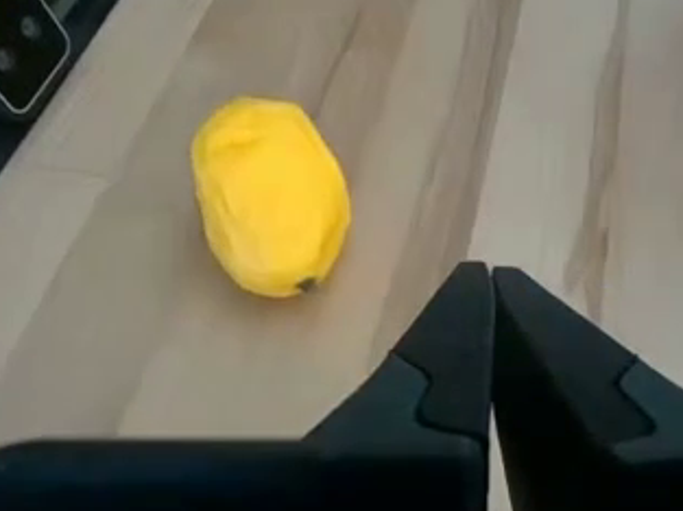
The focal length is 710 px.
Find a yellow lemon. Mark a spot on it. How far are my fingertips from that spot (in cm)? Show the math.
Where the fingertips would meet: pixel (499, 290), depth ≈ 10.9 cm
Yellow lemon: pixel (273, 195), depth ≈ 21.4 cm
Ahead = object depth - fingertip depth = 21.4 - 10.9 = 10.5 cm
Right of the fingertips ≈ -5.8 cm
Down from the fingertips ≈ -1.1 cm
Total distance = sqrt(ahead^2 + right^2 + down^2) = sqrt(10.5^2 + (-5.8)^2 + (-1.1)^2) = 12.0 cm
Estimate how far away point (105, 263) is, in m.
0.25
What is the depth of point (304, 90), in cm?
29.5
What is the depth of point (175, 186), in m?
0.27
